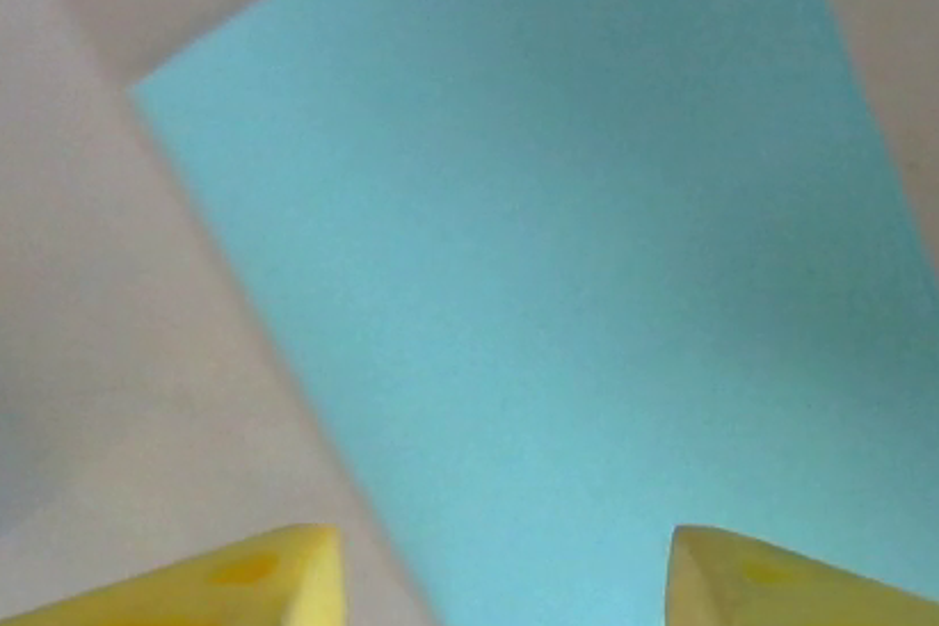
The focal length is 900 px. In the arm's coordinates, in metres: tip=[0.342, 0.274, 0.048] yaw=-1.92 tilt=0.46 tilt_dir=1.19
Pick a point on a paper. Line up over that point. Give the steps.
Paper: pixel (592, 318)
Where the gripper would land: (626, 391)
Error right in the image ≈ -0.006 m
Error up in the image ≈ 0.010 m
Image right, in the arm's axes = (cos(yaw), sin(yaw)) = (cos(-1.92), sin(-1.92)) = (-0.342, -0.940)
Image up, in the arm's axes = (-sin(yaw), cos(yaw)) = (0.940, -0.342)
Move = error right × image right + error up × image up = -0.006 × (-0.342, -0.940) + 0.010 × (0.940, -0.342) = (0.011, 0.002) m
Goal = tip + move = (0.342, 0.274) + (0.011, 0.002) = (0.353, 0.276) m
Distance to move = √(0.011² + 0.002²) = 0.011 m
Lined up already (within 0.02 m)? 0.011 < 0.02, so yes
